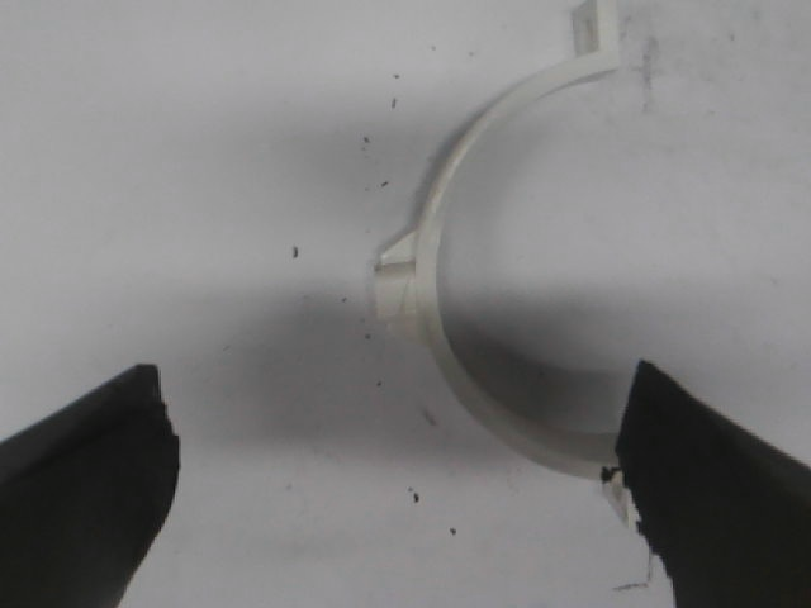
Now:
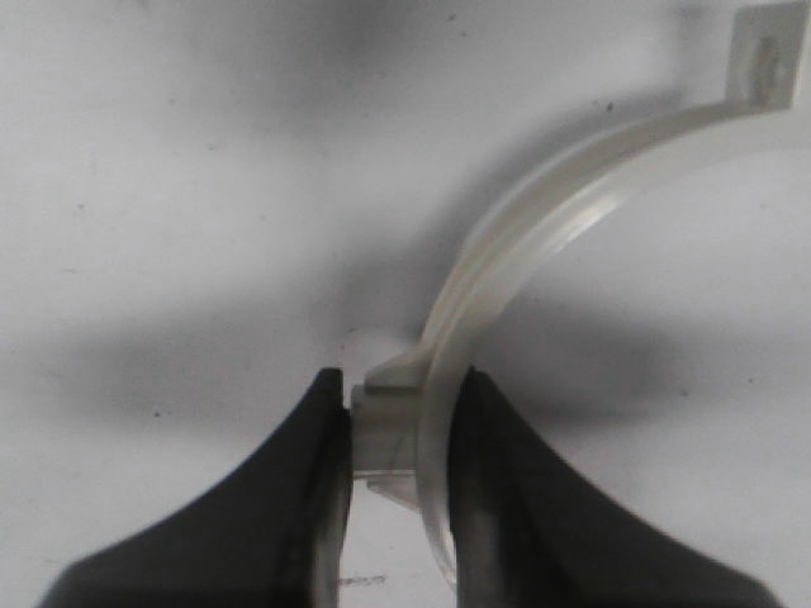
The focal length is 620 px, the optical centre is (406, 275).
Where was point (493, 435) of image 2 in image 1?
on the gripper
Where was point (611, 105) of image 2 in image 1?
out of view
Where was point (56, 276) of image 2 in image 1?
out of view
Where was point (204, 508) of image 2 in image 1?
on the gripper
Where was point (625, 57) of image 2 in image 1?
out of view
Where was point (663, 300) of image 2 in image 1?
out of view
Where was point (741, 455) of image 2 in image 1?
out of view
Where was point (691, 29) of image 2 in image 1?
out of view
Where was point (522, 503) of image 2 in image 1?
on the gripper
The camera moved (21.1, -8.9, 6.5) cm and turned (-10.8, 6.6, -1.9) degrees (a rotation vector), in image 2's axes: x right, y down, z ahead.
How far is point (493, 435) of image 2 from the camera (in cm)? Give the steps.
Same point in image 1: it moves with the camera, so can't triangulate
Estimated depth ~ 9.7 cm
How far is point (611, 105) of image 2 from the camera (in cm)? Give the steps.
Same point in image 1: out of view, so can't triangulate
Estimated depth ~ 12.7 cm
